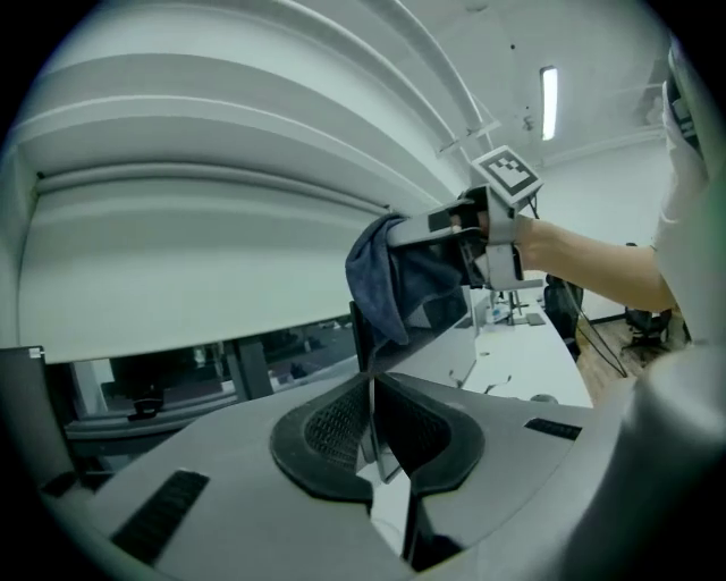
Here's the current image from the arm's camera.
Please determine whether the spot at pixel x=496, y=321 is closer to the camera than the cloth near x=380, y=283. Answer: no
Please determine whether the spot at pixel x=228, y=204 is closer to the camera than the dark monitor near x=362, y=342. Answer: no
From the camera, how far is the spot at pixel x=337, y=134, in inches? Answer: 24.6 in
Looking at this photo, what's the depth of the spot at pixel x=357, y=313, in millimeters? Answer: 237 mm
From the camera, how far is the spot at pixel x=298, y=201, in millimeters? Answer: 680 mm
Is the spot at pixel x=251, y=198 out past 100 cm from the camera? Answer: no
